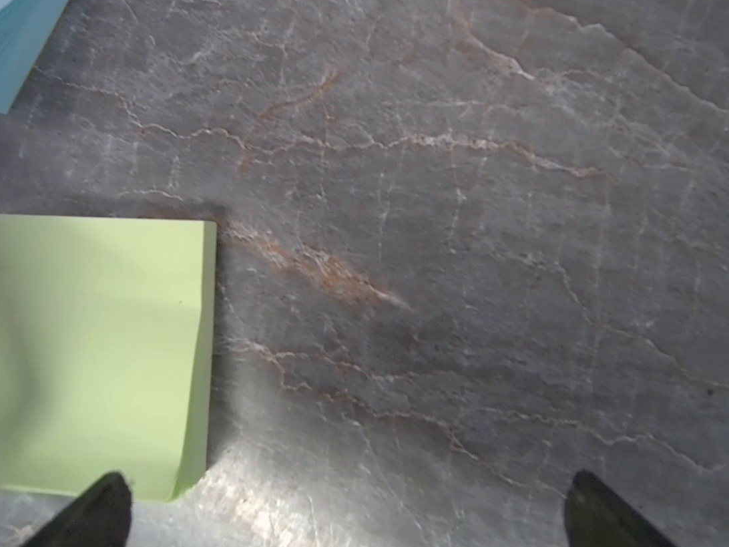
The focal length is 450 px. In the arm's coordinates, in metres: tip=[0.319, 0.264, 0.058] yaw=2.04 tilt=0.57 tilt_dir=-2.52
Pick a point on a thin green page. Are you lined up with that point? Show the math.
Thin green page: pixel (79, 398)
Where the gripper would land: (359, 437)
Gap right in the picture ≈ -0.084 m
Gap up in the picture ≈ 0.011 m
Picture right, in the arm's axes = (cos(yaw), sin(yaw)) = (cos(2.04), sin(2.04)) = (-0.452, 0.892)
Picture up, in the arm's axes = (-sin(yaw), cos(yaw)) = (-0.892, -0.452)
Move = gap right · picture right + gap up · picture up = -0.084 · (-0.452, 0.892) + 0.011 · (-0.892, -0.452) = (0.028, -0.080) m
Goal = tip + move = (0.319, 0.264) + (0.028, -0.080) = (0.347, 0.184) m
Length of the move = √(0.028² + (-0.080)²) = 0.085 m
Lined up (within 0.02 m)? 0.085 ≥ 0.02, so no
